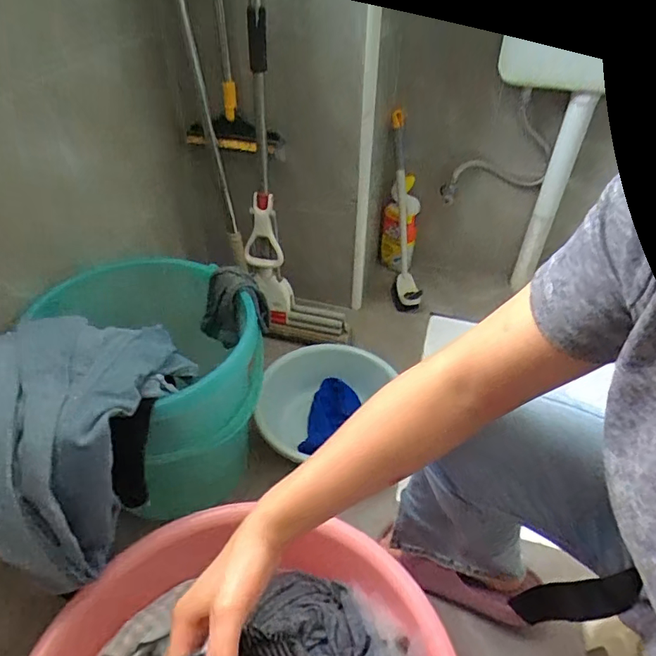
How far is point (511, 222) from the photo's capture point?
138.0 cm

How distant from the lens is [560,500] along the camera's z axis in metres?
0.465

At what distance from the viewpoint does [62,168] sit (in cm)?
96.0

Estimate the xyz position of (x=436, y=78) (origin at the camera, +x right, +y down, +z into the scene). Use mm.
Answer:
(261, -602, 1196)

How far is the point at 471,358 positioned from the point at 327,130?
995 millimetres

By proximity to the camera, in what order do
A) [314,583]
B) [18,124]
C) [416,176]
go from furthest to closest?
1. [416,176]
2. [18,124]
3. [314,583]

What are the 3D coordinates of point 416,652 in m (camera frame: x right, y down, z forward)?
(0.106, 0.390, 0.596)

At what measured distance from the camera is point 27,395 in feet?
1.705

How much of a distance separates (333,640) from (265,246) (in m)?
0.780

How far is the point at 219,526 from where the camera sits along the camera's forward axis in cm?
68.8

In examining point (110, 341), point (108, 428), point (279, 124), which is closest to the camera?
point (108, 428)

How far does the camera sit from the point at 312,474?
37.9 centimetres

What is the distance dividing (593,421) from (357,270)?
2.723 feet

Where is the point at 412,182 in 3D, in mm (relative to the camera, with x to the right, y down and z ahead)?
(229, -392, 1336)

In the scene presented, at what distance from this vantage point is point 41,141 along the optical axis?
837 millimetres

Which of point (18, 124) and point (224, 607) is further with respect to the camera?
point (18, 124)

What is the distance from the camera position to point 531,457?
471 mm

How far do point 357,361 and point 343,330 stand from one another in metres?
0.089

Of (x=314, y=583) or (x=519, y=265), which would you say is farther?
(x=519, y=265)

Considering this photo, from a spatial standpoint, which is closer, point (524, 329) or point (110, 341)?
point (524, 329)

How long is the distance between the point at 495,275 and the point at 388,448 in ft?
3.771

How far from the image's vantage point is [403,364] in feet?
4.269

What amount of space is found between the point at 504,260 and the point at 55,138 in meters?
1.122
